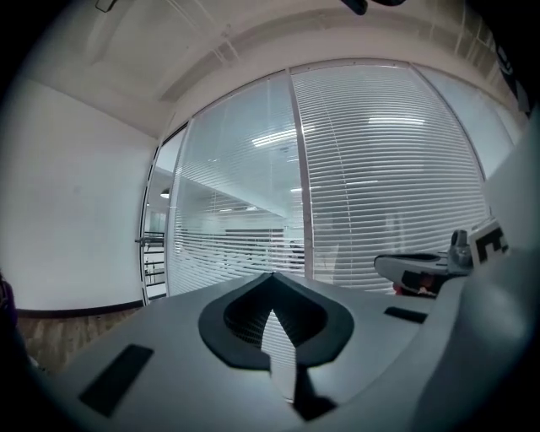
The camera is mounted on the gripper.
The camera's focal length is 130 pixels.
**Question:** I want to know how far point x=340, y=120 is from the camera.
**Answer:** Point x=340, y=120 sits about 52 cm away.

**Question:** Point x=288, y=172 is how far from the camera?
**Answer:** Its depth is about 58 cm.

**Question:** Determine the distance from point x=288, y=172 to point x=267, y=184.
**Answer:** It comes to 12 cm.

